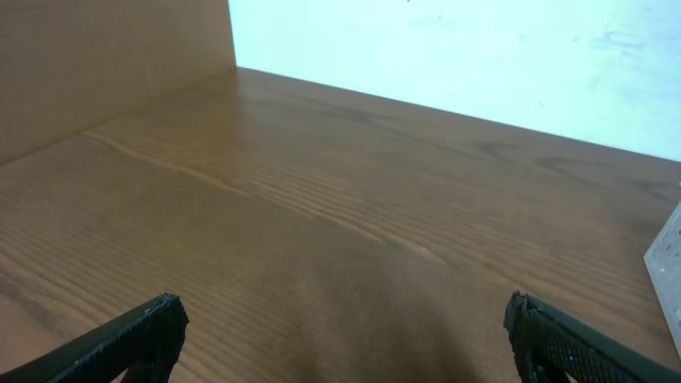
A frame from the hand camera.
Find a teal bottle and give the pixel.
I don't see any teal bottle in this image.
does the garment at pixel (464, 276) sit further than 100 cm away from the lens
The camera can't see the garment from here.
